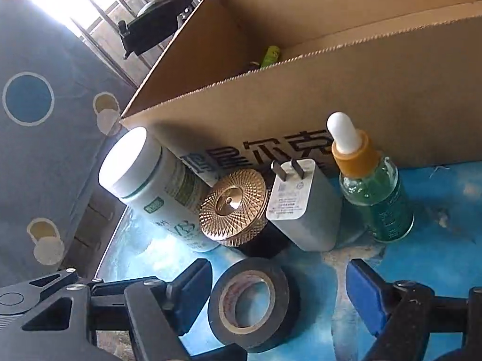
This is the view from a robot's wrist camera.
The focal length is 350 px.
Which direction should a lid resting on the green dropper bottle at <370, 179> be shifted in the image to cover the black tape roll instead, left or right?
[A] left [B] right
[A]
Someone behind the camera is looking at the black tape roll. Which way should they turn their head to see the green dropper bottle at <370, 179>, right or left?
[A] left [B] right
[B]
